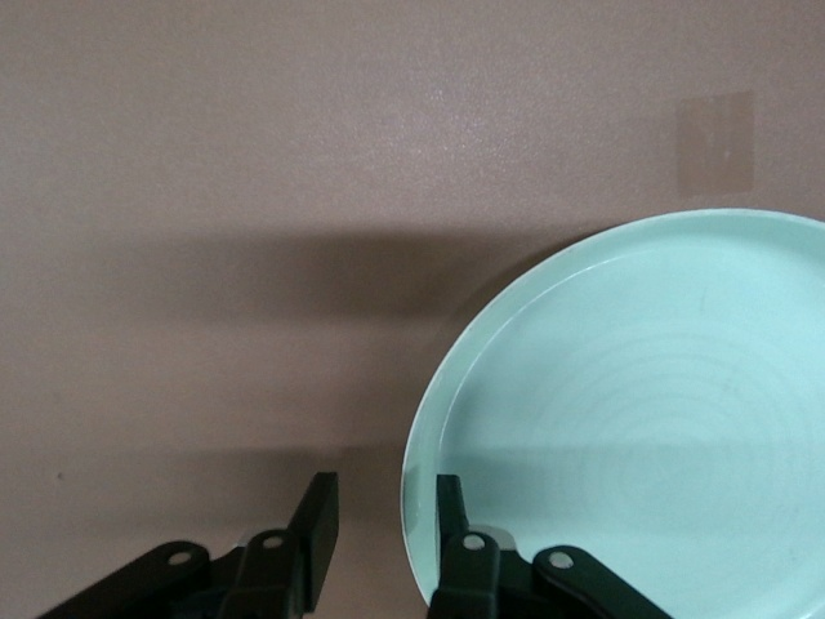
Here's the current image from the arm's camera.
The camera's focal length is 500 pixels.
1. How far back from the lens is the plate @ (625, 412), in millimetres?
173 mm
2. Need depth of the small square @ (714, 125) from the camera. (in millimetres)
155 mm
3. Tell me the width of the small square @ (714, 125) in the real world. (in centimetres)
2.4 cm
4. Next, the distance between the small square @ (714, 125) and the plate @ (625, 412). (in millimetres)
97 mm
